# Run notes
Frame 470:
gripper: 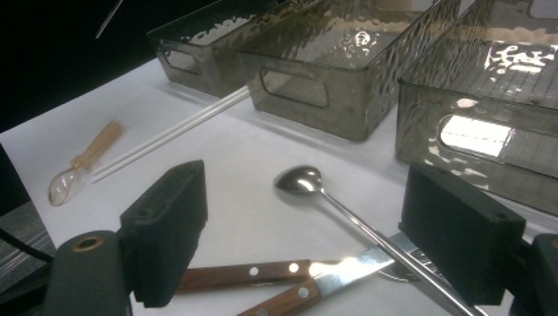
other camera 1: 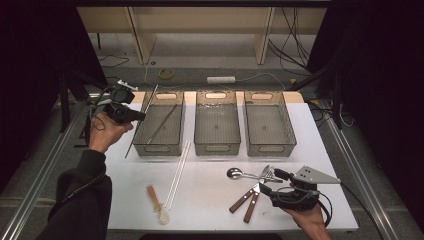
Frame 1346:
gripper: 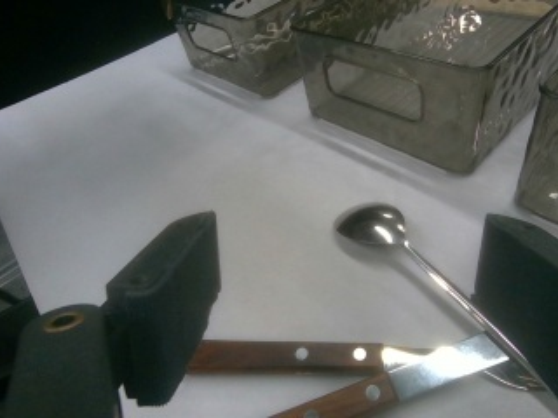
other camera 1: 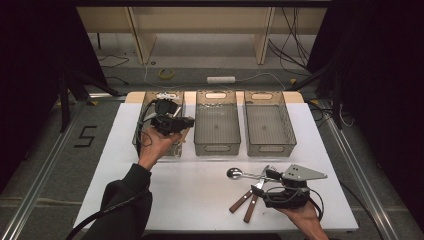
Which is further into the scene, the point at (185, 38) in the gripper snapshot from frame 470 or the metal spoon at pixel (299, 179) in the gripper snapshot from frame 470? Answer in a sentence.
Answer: The point at (185, 38) in the gripper snapshot from frame 470, it's more distant.
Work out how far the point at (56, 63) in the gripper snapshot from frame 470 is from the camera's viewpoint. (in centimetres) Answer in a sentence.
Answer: That's 82.9 centimetres.
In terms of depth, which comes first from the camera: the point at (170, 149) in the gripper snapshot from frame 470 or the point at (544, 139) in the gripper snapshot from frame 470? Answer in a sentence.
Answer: Pretty sure it's the point at (544, 139) in the gripper snapshot from frame 470.
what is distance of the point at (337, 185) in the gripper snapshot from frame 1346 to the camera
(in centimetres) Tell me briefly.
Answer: About 26.2 centimetres from the camera.
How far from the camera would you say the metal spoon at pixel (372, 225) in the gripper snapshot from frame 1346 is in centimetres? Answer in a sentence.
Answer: The metal spoon at pixel (372, 225) in the gripper snapshot from frame 1346 sits about 21.8 centimetres away.
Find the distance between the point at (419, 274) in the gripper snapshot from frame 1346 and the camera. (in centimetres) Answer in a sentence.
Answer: The camera is 20.0 centimetres from the point at (419, 274) in the gripper snapshot from frame 1346.
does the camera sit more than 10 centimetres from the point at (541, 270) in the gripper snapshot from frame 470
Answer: No.
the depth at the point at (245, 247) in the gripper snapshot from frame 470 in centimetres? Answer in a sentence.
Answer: I'd estimate 21.6 centimetres.
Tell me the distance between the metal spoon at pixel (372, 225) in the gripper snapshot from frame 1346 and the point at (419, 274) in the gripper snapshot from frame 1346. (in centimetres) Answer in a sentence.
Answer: The distance is about 3.8 centimetres.
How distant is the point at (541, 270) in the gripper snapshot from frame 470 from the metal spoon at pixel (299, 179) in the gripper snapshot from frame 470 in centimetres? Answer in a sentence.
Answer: It's about 18.9 centimetres.
